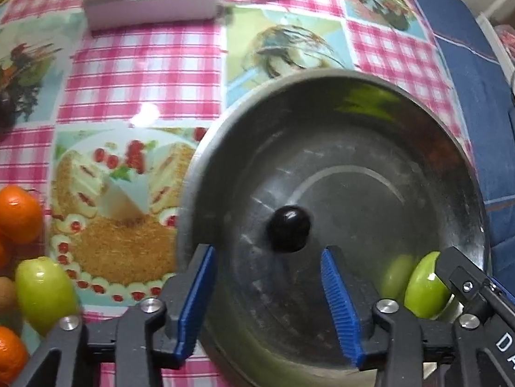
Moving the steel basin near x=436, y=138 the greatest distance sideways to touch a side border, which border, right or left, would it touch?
left

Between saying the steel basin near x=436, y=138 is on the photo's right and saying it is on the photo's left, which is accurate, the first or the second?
the first

